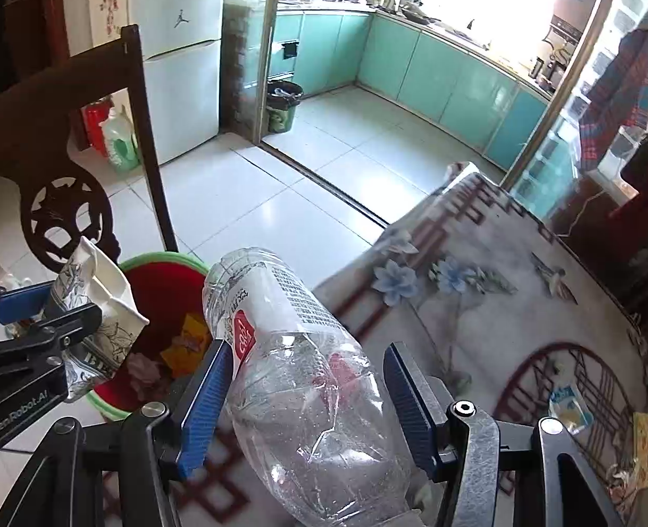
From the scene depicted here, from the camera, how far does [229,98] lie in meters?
1.69

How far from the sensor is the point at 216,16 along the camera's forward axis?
1.12 meters

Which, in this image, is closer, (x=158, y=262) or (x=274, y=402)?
(x=274, y=402)

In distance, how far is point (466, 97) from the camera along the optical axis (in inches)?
81.43

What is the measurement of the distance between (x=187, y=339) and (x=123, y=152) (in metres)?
1.40

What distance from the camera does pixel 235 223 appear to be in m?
1.39

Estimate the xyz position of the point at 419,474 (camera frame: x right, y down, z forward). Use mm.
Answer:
(98, 207, 257)

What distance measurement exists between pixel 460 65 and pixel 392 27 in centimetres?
63.1

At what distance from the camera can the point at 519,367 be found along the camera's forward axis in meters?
0.35

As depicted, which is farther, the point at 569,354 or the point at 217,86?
the point at 217,86

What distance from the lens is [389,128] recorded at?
2.20 metres

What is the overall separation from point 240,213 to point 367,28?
2.01m

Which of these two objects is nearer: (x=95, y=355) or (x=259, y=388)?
(x=259, y=388)

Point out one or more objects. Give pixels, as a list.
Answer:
- crumpled clear water bottle (307,387)

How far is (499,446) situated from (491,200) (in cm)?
59.2

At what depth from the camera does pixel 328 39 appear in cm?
191.5

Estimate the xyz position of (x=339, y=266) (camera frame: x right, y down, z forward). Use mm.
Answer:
(64, 14, 1352)

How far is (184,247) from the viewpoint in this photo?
125.4 centimetres
